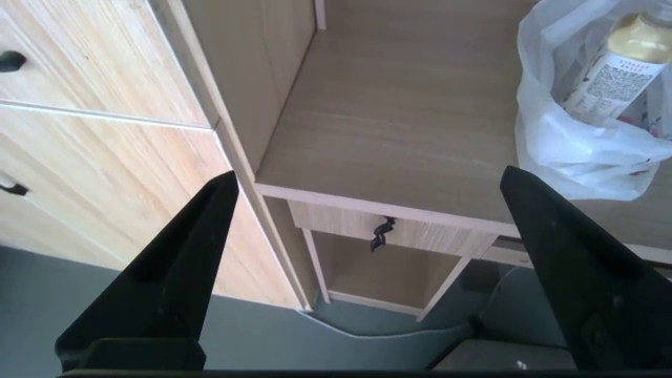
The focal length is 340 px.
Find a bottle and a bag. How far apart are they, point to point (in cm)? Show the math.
Bottle: at (631, 59), depth ~ 32.9 cm
Bag: at (595, 162), depth ~ 33.3 cm
Gap in the image plane ~ 10.4 cm
Depth gap = 33.3 - 32.9 = 0.4 cm
Total distance = sqrt(gap in the image plane**2 + depth gap**2) = sqrt(10.4**2 + 0.4**2) = 10.4 cm
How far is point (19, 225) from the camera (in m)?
0.69
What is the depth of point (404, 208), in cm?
37.8
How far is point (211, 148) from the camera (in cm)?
33.6
